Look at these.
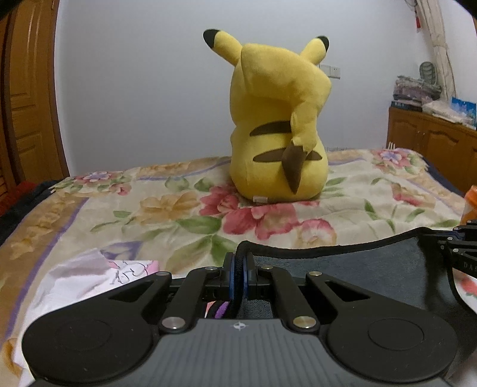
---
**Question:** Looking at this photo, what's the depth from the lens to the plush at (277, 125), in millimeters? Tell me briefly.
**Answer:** The camera is 417 mm from the plush at (277, 125).

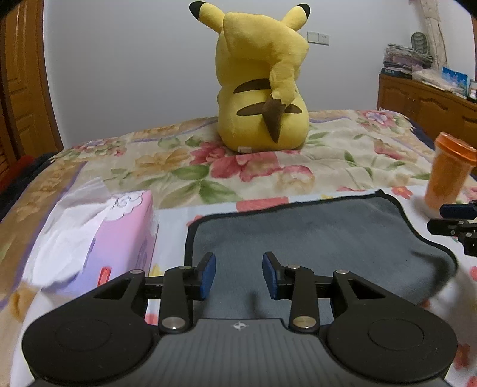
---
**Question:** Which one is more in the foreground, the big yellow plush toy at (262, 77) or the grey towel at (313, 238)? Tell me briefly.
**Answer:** Looks like the grey towel.

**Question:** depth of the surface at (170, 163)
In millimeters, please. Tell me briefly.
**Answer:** It's roughly 489 mm from the lens.

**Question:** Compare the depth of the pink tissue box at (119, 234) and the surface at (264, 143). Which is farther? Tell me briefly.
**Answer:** That's the surface at (264, 143).

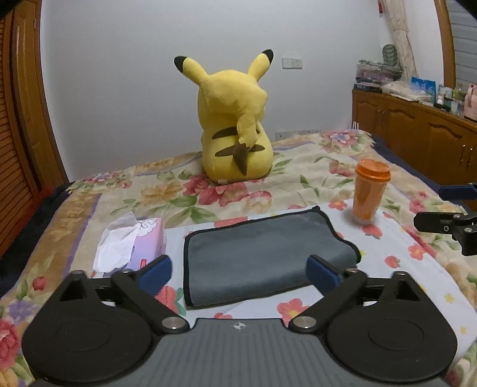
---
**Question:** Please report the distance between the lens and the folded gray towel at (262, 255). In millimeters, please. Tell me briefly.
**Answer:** Maybe 371 mm.

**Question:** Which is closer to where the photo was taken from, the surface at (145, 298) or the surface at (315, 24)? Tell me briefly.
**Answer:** That would be the surface at (145, 298).

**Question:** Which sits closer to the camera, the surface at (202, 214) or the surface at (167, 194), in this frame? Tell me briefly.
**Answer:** The surface at (202, 214) is nearer.

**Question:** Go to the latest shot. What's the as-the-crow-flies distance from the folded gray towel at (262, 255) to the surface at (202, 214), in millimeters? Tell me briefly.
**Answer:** Estimated: 235 mm.

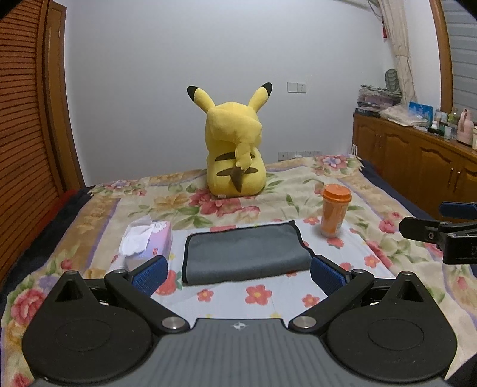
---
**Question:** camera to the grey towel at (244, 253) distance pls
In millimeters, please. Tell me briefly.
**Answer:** 508 mm from the camera.

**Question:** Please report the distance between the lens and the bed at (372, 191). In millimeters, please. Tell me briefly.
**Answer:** It's about 834 mm away.

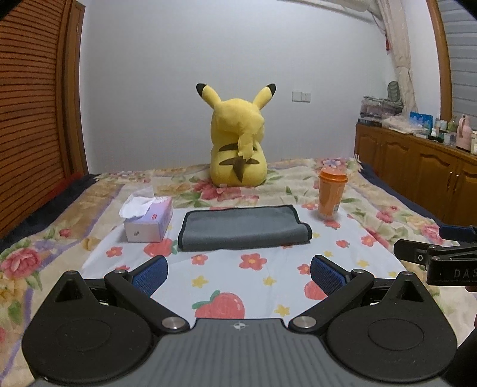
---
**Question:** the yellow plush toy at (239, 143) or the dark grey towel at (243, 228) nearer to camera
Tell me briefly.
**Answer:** Going with the dark grey towel.

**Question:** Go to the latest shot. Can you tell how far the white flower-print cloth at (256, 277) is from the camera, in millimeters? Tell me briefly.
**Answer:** Around 383 mm.

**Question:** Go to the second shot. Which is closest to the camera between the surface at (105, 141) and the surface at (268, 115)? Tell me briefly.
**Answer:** The surface at (268, 115) sits closer.

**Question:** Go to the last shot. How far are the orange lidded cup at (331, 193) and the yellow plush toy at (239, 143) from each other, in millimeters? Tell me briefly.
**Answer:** Straight line: 391 mm.

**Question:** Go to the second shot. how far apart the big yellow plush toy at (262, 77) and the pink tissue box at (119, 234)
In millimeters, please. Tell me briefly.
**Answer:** Estimated: 419 mm.

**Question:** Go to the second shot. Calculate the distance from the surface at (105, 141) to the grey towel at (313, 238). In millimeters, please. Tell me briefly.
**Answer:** Around 706 mm, point to point.

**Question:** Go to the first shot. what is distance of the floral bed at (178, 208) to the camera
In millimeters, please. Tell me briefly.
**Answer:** It's 465 mm away.

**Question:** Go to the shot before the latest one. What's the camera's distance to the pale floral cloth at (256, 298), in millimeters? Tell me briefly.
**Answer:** Around 407 mm.

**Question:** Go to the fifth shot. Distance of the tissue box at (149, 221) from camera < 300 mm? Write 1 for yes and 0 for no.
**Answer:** 0

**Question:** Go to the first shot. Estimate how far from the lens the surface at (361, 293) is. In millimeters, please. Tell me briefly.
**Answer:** Somewhere near 73 mm.

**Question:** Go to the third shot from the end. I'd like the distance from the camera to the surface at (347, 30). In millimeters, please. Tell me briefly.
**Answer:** 1250 mm, roughly.

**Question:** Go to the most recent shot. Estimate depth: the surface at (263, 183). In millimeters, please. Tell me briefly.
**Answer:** Its depth is about 915 mm.

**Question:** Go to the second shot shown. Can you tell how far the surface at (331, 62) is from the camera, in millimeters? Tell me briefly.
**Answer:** About 1230 mm from the camera.

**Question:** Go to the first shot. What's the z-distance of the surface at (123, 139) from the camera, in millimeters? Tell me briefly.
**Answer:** 1277 mm from the camera.

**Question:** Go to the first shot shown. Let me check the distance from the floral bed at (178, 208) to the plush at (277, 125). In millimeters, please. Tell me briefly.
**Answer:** About 270 mm apart.

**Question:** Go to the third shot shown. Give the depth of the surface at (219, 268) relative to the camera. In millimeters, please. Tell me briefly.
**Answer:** Looks like 349 mm.

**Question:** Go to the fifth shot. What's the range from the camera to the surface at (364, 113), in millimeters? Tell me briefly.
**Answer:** 1685 mm, roughly.

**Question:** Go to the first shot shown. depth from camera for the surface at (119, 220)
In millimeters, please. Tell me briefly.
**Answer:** Approximately 419 mm.

